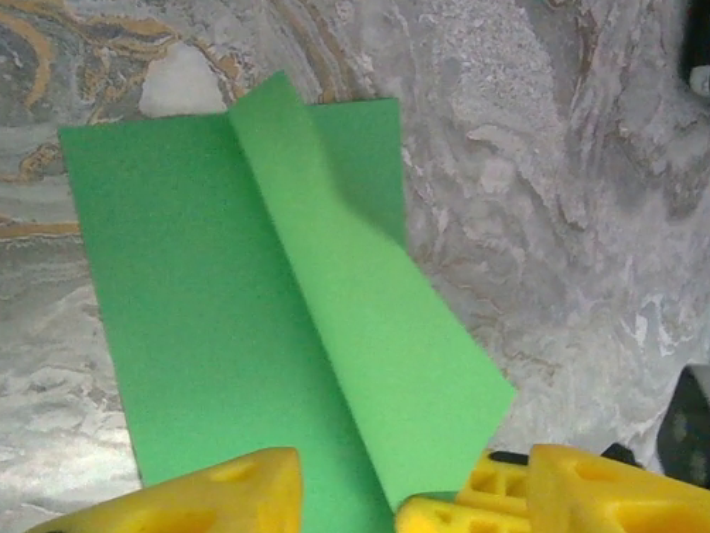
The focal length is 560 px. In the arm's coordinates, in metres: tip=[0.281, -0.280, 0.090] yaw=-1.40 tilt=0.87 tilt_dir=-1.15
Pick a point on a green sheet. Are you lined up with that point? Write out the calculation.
Green sheet: pixel (273, 317)
Going straight down, the gripper lands at: (191, 357)
Gap right in the picture: about 0.024 m
Gap up in the picture: about 0.004 m
Picture right, in the arm's axes = (cos(yaw), sin(yaw)) = (cos(-1.40), sin(-1.40)) = (0.170, -0.985)
Picture up, in the arm's axes = (-sin(yaw), cos(yaw)) = (0.985, 0.170)
Move = gap right * picture right + gap up * picture up = 0.024 * (0.170, -0.985) + 0.004 * (0.985, 0.170) = (0.008, -0.023) m
New position = tip + move = (0.281, -0.280) + (0.008, -0.023) = (0.289, -0.303) m
Length of the move = sqrt(0.008^2 + (-0.023)^2) = 0.024 m
Lined up (within 0.02 m)? 0.024 >= 0.02, so no
